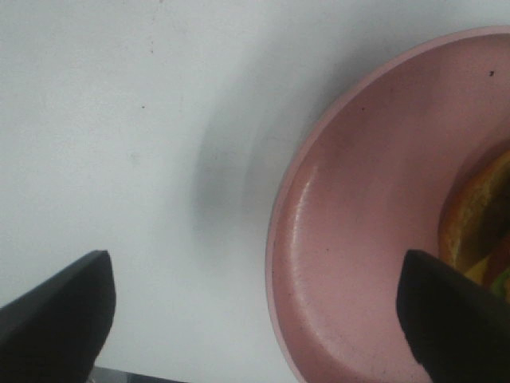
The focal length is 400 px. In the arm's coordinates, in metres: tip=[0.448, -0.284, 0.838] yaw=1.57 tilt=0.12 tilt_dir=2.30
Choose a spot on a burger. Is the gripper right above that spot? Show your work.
Burger: at (478, 216)
Going straight down, the gripper lands at: (236, 193)
Gap right in the image ≈ 0.109 m
Gap up in the image ≈ -0.005 m
Image right, in the arm's axes = (cos(yaw), sin(yaw)) = (cos(1.57), sin(1.57)) = (0.001, 1.000)
Image up, in the arm's axes = (-sin(yaw), cos(yaw)) = (-1.000, 0.001)
Move = gap right * image right + gap up * image up = 0.109 * (0.001, 1.000) + (-0.005) * (-1.000, 0.001) = (0.005, 0.109) m
Goal = tip + move = (0.448, -0.284) + (0.005, 0.109) = (0.453, -0.175) m
Length of the move = sqrt(0.005^2 + 0.109^2) = 0.109 m
Lined up (within 0.02 m)? 0.109 >= 0.02, so no
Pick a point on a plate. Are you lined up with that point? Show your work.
Plate: at (358, 200)
Going straight down, the gripper lands at: (236, 193)
Gap right in the image ≈ 0.061 m
Gap up in the image ≈ -0.004 m
Image right, in the arm's axes = (cos(yaw), sin(yaw)) = (cos(1.57), sin(1.57)) = (0.001, 1.000)
Image up, in the arm's axes = (-sin(yaw), cos(yaw)) = (-1.000, 0.001)
Move = gap right * image right + gap up * image up = 0.061 * (0.001, 1.000) + (-0.004) * (-1.000, 0.001) = (0.004, 0.061) m
Goal = tip + move = (0.448, -0.284) + (0.004, 0.061) = (0.452, -0.223) m
Length of the move = sqrt(0.004^2 + 0.061^2) = 0.061 m
Lined up (within 0.02 m)? 0.061 >= 0.02, so no
